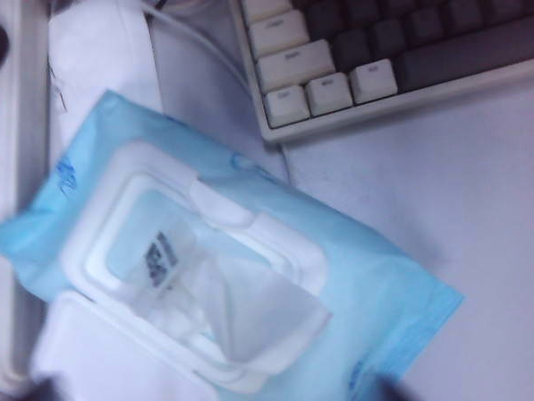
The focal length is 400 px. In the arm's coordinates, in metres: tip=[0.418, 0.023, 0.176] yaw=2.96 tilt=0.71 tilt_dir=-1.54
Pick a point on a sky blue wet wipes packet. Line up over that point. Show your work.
Sky blue wet wipes packet: at (387, 306)
Going straight down, the gripper lands at: (268, 339)
Offset right in the image ≈ 0.053 m
Offset up in the image ≈ 0.016 m
Image right, in the arm's axes = (cos(yaw), sin(yaw)) = (cos(2.96), sin(2.96)) = (-0.984, 0.181)
Image up, in the arm's axes = (-sin(yaw), cos(yaw)) = (-0.181, -0.984)
Move = offset right × image right + offset up × image up = 0.053 × (-0.984, 0.181) + 0.016 × (-0.181, -0.984) = (-0.055, -0.006) m
New position = tip + move = (0.418, 0.023) + (-0.055, -0.006) = (0.363, 0.017) m
Length of the move = √((-0.055)² + (-0.006)²) = 0.055 m
Lined up before moving (within 0.02 m)? 0.055 ≥ 0.02, so no
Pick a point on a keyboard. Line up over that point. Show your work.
Keyboard: at (330, 63)
Going straight down, the gripper lands at: (268, 339)
Offset right in the image ≈ 0.029 m
Offset up in the image ≈ 0.143 m
Image right, in the arm's axes = (cos(yaw), sin(yaw)) = (cos(2.96), sin(2.96)) = (-0.984, 0.181)
Image up, in the arm's axes = (-sin(yaw), cos(yaw)) = (-0.181, -0.984)
Move = offset right × image right + offset up × image up = 0.029 × (-0.984, 0.181) + 0.143 × (-0.181, -0.984) = (-0.054, -0.135) m
New position = tip + move = (0.418, 0.023) + (-0.054, -0.135) = (0.364, -0.112) m
Length of the move = √((-0.054)² + (-0.135)²) = 0.145 m
Lined up before moving (within 0.02 m)? 0.145 ≥ 0.02, so no
